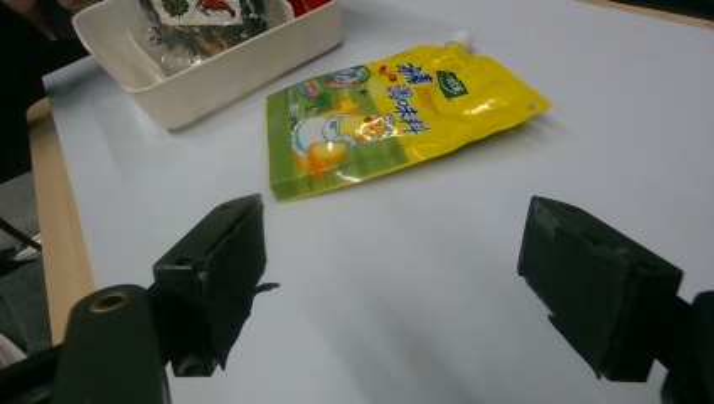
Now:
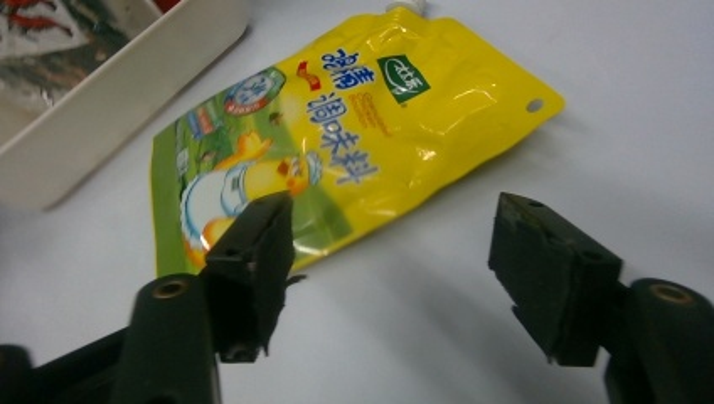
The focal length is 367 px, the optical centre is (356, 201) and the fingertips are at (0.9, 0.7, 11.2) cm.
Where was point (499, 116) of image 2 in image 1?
[510, 110]
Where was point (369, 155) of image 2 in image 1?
[425, 122]
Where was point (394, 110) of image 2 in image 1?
[443, 101]
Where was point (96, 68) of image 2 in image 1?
[240, 42]
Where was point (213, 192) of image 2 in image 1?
[316, 128]
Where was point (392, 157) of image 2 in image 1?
[439, 125]
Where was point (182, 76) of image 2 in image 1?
[291, 62]
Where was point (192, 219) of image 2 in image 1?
[300, 141]
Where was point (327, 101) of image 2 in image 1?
[400, 88]
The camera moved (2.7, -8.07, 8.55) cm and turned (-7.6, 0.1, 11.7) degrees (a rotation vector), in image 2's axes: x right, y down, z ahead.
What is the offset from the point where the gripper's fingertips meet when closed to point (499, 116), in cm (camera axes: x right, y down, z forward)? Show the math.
Same point in image 1: (510, 110)
Lens distortion: small
Without the rotation = (510, 110) rotated by (7.6, -0.1, -11.7) degrees = (489, 25)
Parallax in y = 25 − 116 = -91 px
Pixels from centre = 25 − 201 = -176 px
Depth = (focal length × move down − pixels from centre × move ahead) / parallax = (367 × (-8.07) − (-176) × 8.55) / (-91) = (-2961.69 − (-1504.8)) / (-91) = -1456.89 / (-91) = 16.0 cm
Right of the camera = (x − centre x) × depth / focal length = (499 − 356) × 16.0 / 367 = 6.2 cm
Down from the camera = (y − centre y) × depth / focal length = (116 − 201) × 16.0 / 367 = -3.7 cm
Offset = (right, down, depth) − fingertips = (6.2, -3.7, 16.0) − (0.9, 0.7, 11.2) = (5.3, -4.4, 4.8) cm
Is that point where the fingertips would close? no
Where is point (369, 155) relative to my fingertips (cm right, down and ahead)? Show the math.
Same point in image 1: (425, 122)
Lens distortion: small
Without the rotation = (425, 122) rotated by (7.6, -0.1, -11.7) degrees = (404, 57)
Parallax in y = 57 − 155 = -98 px
Pixels from centre = 57 − 201 = -144 px
Depth = (focal length × move down − pixels from centre × move ahead) / parallax = (367 × (-8.07) − (-144) × 8.55) / (-98) = (-2961.69 − (-1231.2)) / (-98) = -1730.49 / (-98) = 17.7 cm
Right of the camera = (x − centre x) × depth / focal length = (369 − 356) × 17.7 / 367 = 0.6 cm
Down from the camera = (y − centre y) × depth / focal length = (155 − 201) × 17.7 / 367 = -2.2 cm
Offset = (right, down, depth) − fingertips = (0.6, -2.2, 17.7) − (0.9, 0.7, 11.2) = (-0.3, -2.9, 6.5) cm
Is that point where the fingertips would close? no
